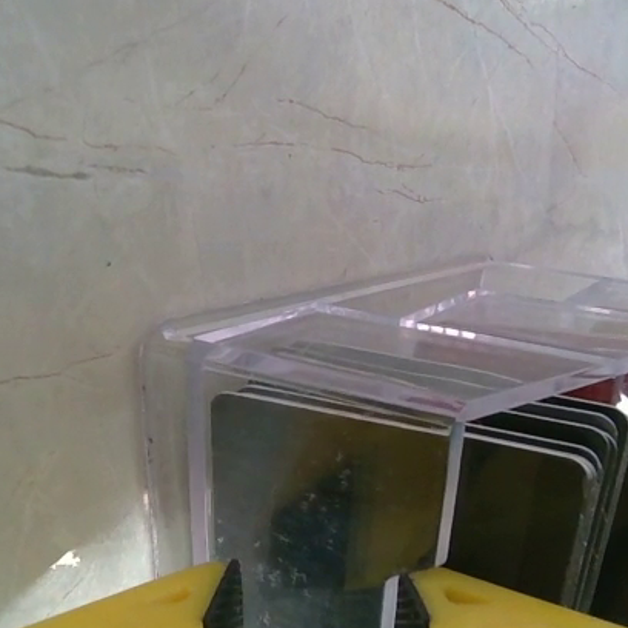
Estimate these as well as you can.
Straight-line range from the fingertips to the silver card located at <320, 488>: 0.018 m.
